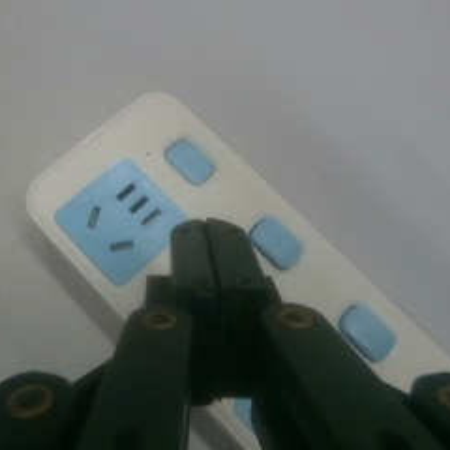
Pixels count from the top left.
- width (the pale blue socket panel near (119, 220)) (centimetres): 3.4
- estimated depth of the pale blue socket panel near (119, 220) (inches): 5.5
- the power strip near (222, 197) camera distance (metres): 0.146
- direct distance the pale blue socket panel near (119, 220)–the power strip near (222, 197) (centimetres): 3.7
